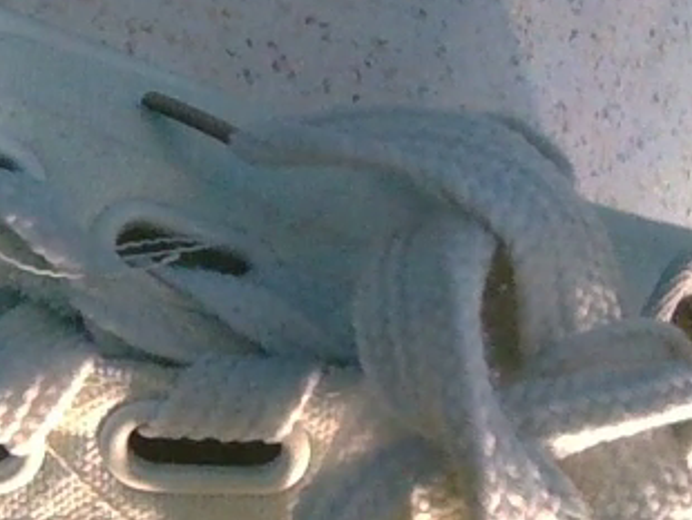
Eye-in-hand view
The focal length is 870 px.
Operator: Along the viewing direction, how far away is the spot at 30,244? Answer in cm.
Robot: approximately 10 centimeters
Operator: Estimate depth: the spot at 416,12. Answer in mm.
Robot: approximately 217 millimeters
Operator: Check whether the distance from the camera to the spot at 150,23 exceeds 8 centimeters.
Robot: yes
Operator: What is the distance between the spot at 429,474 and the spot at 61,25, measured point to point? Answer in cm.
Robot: approximately 12 centimeters
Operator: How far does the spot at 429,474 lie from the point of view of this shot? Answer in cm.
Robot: approximately 8 centimeters
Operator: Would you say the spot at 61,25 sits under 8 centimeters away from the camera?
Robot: no
